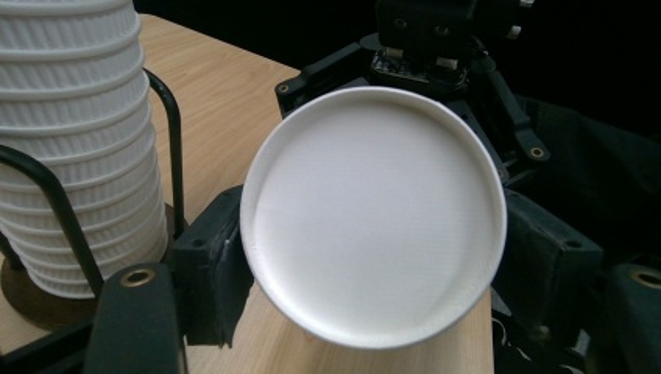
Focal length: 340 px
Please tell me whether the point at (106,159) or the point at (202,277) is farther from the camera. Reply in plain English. The point at (106,159) is farther.
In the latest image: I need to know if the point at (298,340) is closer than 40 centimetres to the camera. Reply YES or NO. YES.
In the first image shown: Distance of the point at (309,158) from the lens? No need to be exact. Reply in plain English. 8 centimetres or so.
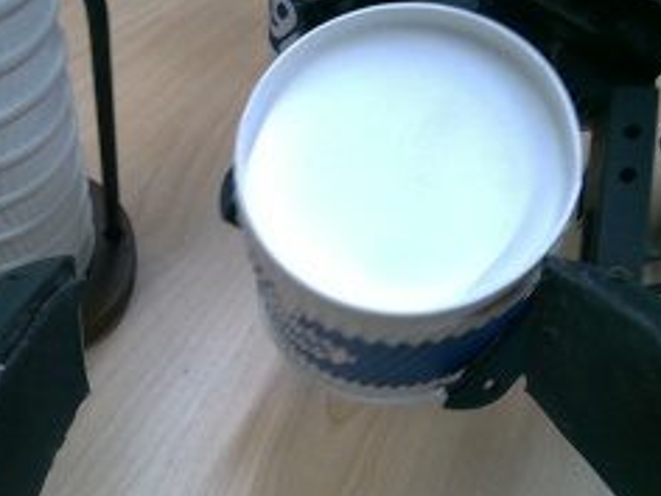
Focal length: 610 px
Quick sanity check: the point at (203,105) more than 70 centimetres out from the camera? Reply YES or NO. NO.
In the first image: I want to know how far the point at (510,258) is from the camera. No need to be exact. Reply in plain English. 8 centimetres, roughly.
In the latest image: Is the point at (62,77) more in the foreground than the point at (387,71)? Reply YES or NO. NO.
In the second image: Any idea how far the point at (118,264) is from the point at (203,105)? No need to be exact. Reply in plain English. About 13 centimetres, straight-line.
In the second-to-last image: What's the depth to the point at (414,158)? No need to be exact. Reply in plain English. Somewhere near 8 centimetres.
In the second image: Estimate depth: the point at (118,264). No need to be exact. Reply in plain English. I'd estimate 24 centimetres.
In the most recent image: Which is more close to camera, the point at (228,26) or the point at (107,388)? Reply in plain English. That's the point at (107,388).
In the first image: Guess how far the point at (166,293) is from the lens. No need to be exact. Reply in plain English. Estimated at 6 centimetres.
